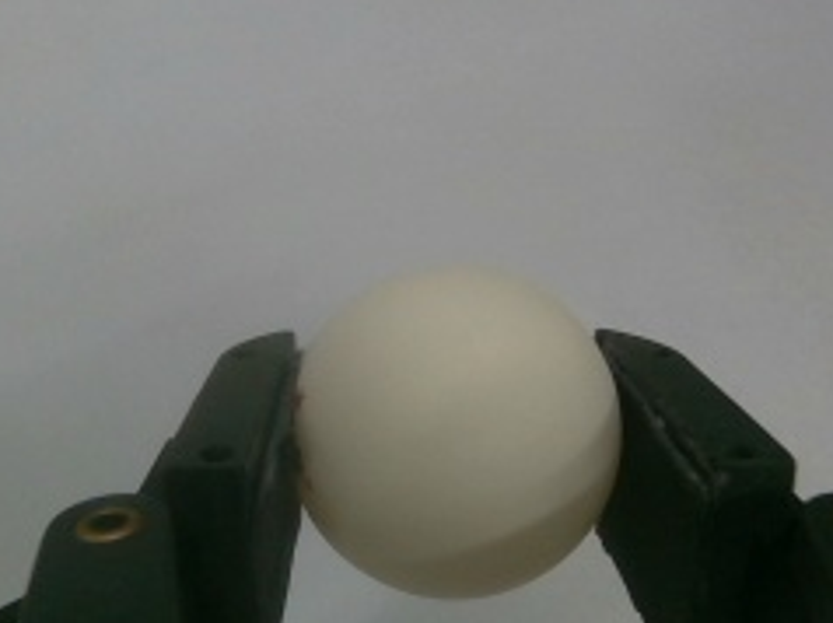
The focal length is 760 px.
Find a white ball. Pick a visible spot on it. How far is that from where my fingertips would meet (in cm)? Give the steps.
Where the fingertips would meet: at (436, 397), depth ≈ 11.4 cm
White ball: at (456, 425), depth ≈ 7.3 cm
Forward = object depth − fingertip depth = 7.3 − 11.4 = -4.1 cm
Right of the fingertips ≈ -0.1 cm
Down from the fingertips ≈ 0.0 cm
Straight-line distance = √(forward² + right² + down²) = √((-4.1)² + (-0.1)² + 0.0²) = 4.1 cm
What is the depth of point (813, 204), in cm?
32.0
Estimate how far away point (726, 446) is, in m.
0.07
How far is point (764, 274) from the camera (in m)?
0.29
